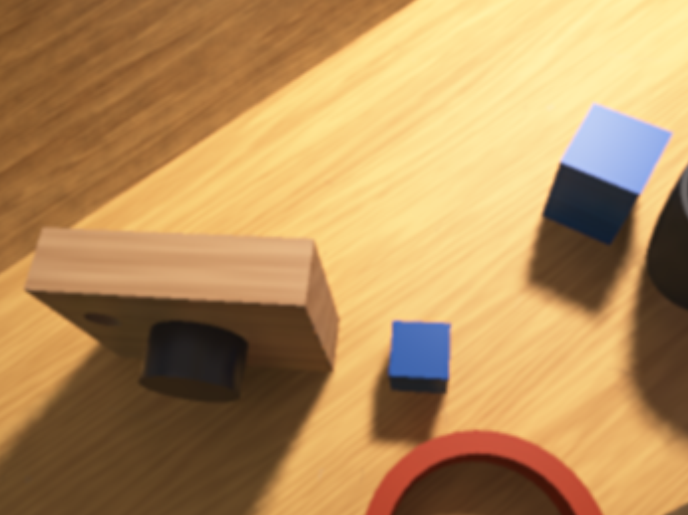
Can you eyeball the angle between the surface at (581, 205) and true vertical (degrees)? around 0°
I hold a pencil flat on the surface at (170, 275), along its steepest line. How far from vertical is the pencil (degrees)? around 90°
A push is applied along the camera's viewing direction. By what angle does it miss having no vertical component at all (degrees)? around 63°
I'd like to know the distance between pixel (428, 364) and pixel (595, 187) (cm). around 10.5 cm
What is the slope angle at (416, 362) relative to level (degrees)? around 0°
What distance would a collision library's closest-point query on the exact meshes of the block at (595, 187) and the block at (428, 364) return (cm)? around 8.0 cm
